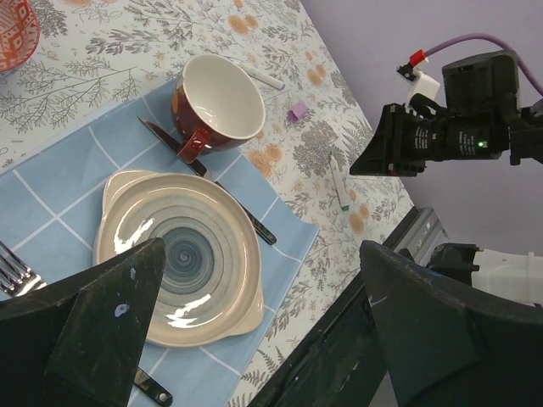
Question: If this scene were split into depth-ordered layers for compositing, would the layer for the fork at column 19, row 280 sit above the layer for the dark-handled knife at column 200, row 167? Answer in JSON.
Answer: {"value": "yes"}

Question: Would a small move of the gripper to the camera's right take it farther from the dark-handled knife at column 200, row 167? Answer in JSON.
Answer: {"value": "yes"}

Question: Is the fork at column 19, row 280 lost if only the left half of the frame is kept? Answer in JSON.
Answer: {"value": "no"}

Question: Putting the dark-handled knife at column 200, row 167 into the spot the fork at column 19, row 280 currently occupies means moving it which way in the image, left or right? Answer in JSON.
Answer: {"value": "left"}

